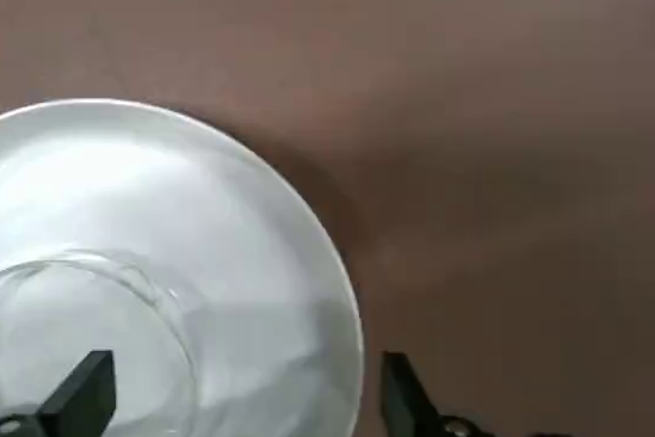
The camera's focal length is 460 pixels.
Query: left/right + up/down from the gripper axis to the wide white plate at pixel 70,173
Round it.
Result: You'd move 7 cm left and 6 cm up.
